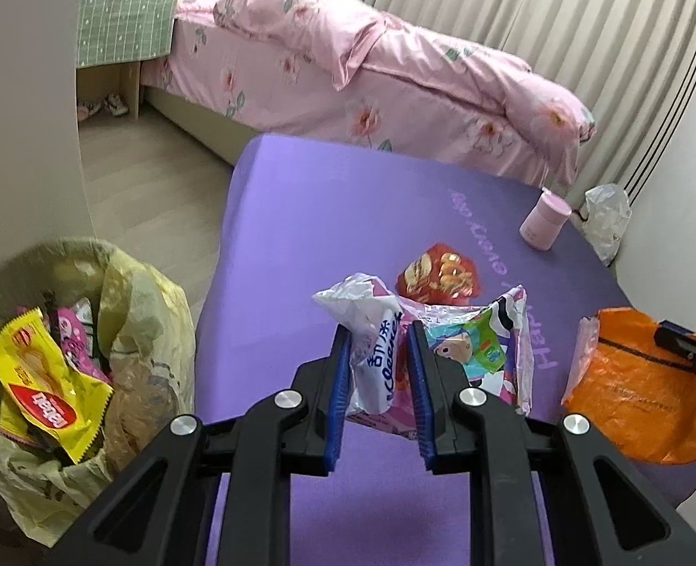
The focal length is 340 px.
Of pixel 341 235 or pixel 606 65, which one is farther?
pixel 606 65

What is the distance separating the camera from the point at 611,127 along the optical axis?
64.51 inches

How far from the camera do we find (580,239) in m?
0.491

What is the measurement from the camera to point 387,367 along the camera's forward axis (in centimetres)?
10.2

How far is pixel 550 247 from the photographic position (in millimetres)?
441

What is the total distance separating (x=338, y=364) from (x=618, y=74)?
2611 mm

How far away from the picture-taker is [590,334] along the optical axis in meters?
0.222

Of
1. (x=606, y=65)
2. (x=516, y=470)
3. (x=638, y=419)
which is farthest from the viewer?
(x=606, y=65)

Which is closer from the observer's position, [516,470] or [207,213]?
[516,470]

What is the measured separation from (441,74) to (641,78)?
201.9cm

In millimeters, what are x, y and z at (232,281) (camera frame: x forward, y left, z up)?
(275, 97, 0)

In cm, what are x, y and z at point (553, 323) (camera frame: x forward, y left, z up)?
(32.6, -22.3, -4.9)

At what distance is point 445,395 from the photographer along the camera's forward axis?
7.7cm

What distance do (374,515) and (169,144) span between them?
5.254ft

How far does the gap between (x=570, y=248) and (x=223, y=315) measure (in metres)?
0.498

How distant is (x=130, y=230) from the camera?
936 millimetres

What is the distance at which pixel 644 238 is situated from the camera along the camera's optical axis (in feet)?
4.934

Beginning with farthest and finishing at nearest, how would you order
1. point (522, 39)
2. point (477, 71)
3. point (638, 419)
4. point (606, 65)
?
point (522, 39) → point (606, 65) → point (477, 71) → point (638, 419)

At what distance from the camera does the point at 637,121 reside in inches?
58.26

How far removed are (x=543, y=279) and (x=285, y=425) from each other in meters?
0.402

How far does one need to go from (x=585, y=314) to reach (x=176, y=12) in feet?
5.968

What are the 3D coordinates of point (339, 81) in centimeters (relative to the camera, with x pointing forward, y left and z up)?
(69.7, 2.7, 46.5)

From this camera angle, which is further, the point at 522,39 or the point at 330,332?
the point at 522,39
